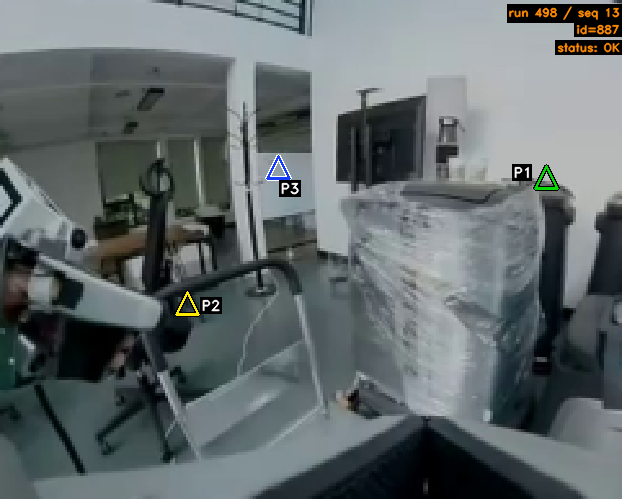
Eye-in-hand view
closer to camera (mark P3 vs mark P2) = mark P2
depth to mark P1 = 1.70 meters
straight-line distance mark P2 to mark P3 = 2.02 meters
